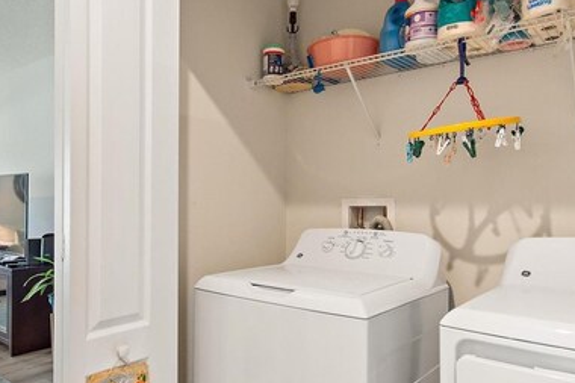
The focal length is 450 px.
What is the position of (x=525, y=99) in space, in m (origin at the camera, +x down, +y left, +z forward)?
(-0.32, -0.82, 1.64)

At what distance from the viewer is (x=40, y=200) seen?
4.28 meters

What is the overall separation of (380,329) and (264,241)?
91 cm

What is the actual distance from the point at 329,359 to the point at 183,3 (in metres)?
1.35

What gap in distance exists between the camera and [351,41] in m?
1.76

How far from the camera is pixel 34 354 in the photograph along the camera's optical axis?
3.52 meters

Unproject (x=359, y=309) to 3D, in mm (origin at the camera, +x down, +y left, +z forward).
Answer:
(307, -182, 1185)

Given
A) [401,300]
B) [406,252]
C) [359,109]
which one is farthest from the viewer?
[359,109]

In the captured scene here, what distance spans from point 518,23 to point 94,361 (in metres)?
1.50

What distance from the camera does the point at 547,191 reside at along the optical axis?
1591 millimetres

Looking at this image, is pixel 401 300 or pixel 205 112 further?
pixel 205 112

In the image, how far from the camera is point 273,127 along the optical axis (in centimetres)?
212

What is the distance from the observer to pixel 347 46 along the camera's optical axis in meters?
1.76

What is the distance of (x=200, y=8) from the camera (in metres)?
1.76

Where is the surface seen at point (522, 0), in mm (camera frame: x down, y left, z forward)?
(-541, -662, 1346)

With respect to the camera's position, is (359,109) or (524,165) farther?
(359,109)

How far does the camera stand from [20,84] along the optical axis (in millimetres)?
4564

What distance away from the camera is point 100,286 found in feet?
3.81

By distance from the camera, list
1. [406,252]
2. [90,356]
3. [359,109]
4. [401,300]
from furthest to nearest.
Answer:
[359,109], [406,252], [401,300], [90,356]

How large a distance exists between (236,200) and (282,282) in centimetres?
57

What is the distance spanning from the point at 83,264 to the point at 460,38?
4.25ft

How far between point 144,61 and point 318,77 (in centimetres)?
77
